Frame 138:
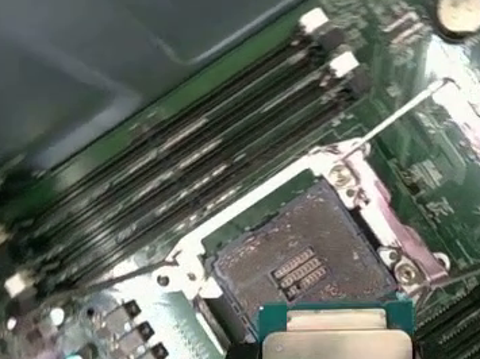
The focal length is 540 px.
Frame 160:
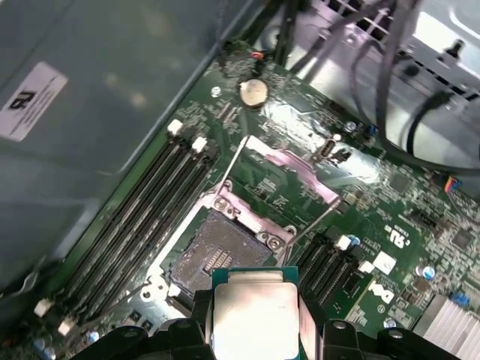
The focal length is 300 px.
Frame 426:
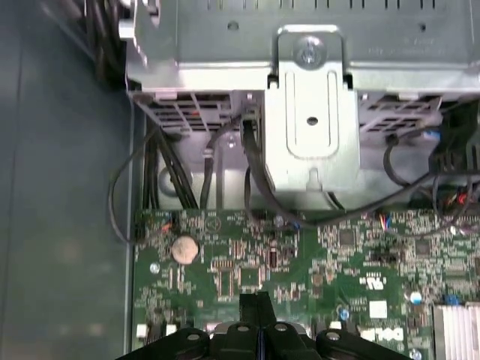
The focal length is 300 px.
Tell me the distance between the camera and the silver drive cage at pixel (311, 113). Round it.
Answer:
Roughly 15 cm.
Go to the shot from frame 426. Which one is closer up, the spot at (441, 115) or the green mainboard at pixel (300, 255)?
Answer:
The spot at (441, 115).
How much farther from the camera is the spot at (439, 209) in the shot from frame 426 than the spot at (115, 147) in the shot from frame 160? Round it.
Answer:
4 cm.
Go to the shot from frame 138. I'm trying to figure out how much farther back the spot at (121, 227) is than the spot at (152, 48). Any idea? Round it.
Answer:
Roughly 4 cm.
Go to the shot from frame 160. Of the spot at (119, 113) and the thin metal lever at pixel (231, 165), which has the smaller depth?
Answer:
The spot at (119, 113).
